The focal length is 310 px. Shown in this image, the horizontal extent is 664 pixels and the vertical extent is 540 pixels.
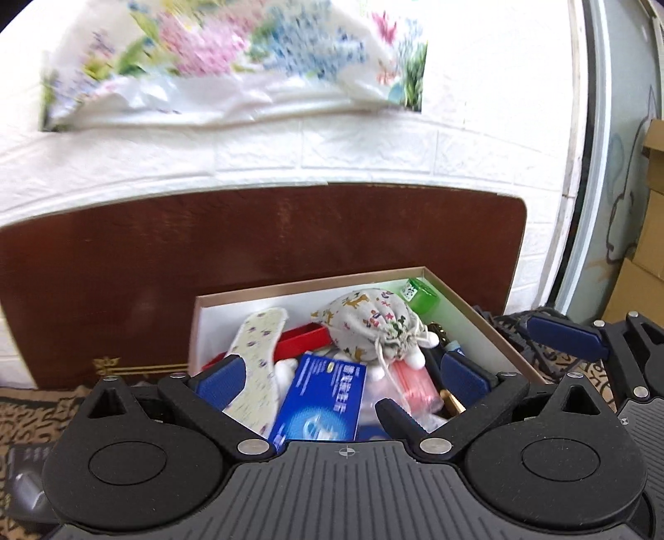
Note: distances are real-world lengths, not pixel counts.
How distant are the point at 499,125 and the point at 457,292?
295 mm

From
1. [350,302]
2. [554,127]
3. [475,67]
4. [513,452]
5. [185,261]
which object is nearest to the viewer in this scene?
[513,452]

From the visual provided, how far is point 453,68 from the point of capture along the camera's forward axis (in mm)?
354

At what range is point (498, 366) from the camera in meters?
0.284

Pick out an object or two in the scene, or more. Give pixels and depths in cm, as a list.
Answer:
- printed drawstring pouch (369, 322): 25.8 cm
- red tray (303, 339): 29.8 cm
- brown board (266, 237): 34.1 cm
- open cardboard box (307, 287): 37.2 cm
- green sharpener (419, 295): 37.5 cm
- floral sheet (233, 62): 23.5 cm

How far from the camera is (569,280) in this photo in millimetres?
674

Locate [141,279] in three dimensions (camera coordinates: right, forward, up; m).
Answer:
(-0.237, 0.306, 0.003)

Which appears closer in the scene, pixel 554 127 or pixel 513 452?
pixel 513 452

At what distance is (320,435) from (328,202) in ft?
0.826

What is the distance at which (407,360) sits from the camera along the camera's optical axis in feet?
0.903

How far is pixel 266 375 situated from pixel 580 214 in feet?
2.609

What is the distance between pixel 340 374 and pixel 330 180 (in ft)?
0.781

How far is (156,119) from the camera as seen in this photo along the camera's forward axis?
0.252m

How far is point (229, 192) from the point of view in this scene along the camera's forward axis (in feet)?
1.003

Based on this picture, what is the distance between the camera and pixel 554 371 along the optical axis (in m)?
0.384

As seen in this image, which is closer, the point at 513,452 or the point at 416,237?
the point at 513,452

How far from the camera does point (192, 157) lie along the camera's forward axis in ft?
0.971

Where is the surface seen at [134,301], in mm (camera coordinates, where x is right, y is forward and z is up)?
(-253, 313, -24)
